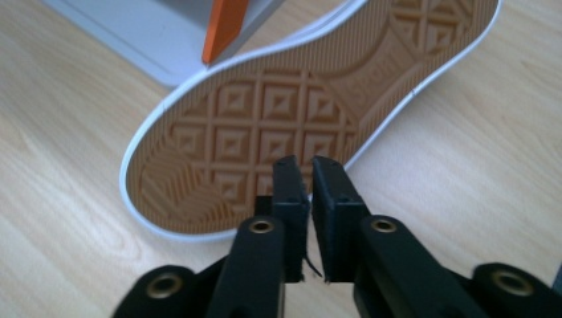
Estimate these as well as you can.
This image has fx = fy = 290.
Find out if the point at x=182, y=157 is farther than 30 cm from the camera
no

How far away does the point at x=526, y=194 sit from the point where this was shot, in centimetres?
Around 19.6 cm.

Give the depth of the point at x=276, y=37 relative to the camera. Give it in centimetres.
23.6 cm from the camera.

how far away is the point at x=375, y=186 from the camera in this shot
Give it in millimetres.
The depth is 198 mm.

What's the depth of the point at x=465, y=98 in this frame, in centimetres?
21.9 cm or so.

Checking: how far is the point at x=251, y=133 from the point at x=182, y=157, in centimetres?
It comes to 3.9 cm.

